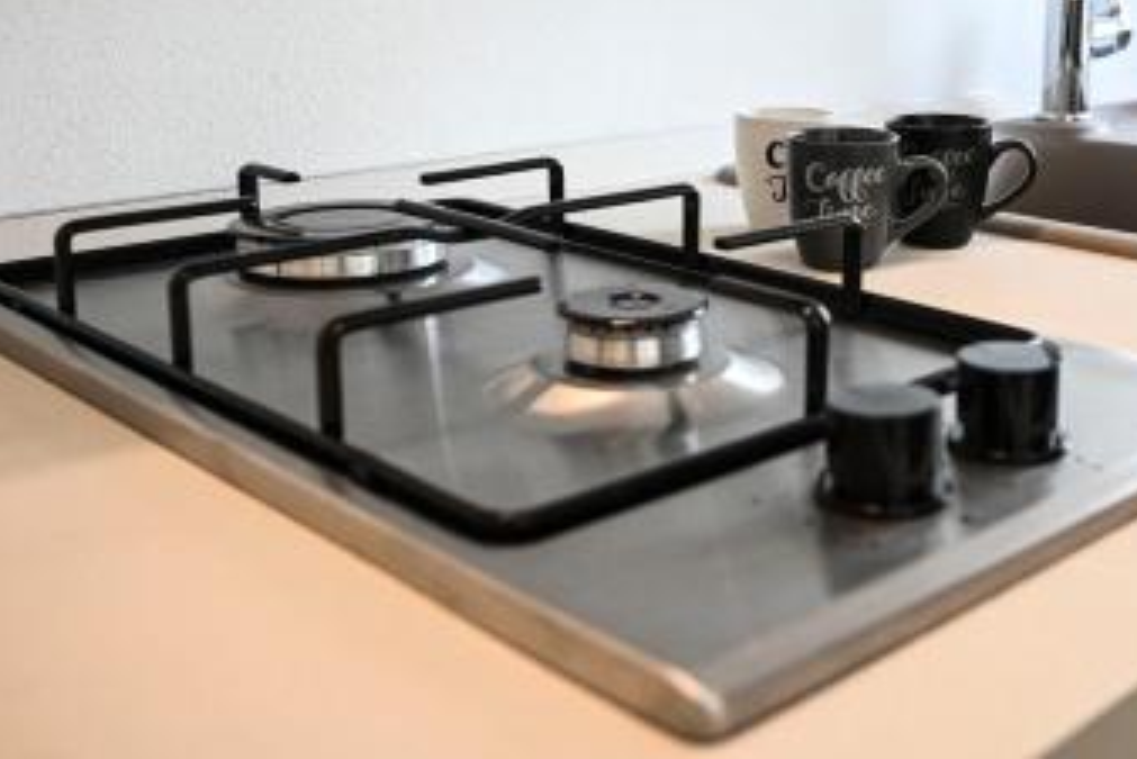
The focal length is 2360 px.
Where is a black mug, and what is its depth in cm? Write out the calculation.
Position in the image: (963, 173)
Edge pixels: (956, 116), (963, 244)
Span in the image = √((963 − 956)² + (244 − 116)²) = 128 px
Physical span ≈ 8.2 cm
Distance from the camera = focal length × physical span ÷ span in the image = 2360 × 8.2 ÷ 128 = 151.2 cm
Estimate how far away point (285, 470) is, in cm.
110.0
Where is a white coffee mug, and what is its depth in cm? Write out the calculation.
Position in the image: (767, 156)
Edge pixels: (754, 227), (781, 109)
Span in the image = √((781 − 754)² + (227 − 109)²) = 121 px
Physical span ≈ 7.7 cm
Distance from the camera = focal length × physical span ÷ span in the image = 2360 × 7.7 ÷ 121 = 150.2 cm
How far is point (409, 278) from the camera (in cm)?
133.0
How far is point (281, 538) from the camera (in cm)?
107.6
